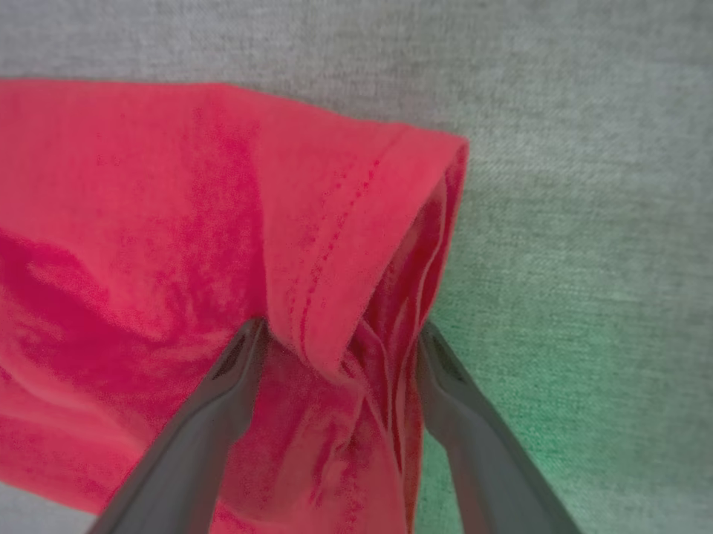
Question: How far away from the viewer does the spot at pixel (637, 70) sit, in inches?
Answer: around 3.2 in

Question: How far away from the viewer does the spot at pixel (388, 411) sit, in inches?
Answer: around 3.7 in

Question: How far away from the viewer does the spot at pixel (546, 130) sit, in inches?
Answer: around 3.4 in

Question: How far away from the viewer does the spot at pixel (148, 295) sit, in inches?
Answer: around 3.9 in

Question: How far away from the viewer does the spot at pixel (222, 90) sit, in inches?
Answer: around 3.6 in

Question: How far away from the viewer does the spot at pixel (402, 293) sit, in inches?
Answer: around 3.6 in

